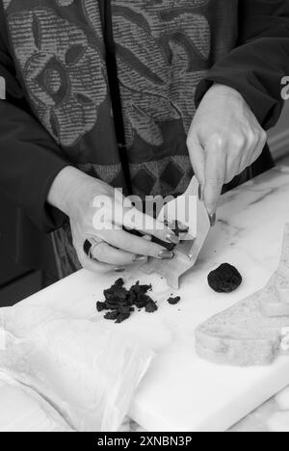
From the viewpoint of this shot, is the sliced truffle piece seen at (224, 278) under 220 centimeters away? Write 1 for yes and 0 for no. 1
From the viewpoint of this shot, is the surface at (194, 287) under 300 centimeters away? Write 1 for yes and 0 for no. 1
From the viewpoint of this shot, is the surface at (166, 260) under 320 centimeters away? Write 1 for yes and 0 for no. 1
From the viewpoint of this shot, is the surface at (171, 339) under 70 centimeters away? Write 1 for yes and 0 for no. 0
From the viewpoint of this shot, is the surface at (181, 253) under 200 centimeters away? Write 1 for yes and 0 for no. 1
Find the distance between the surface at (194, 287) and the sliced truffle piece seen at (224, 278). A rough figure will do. They're about 0.05 meters apart.
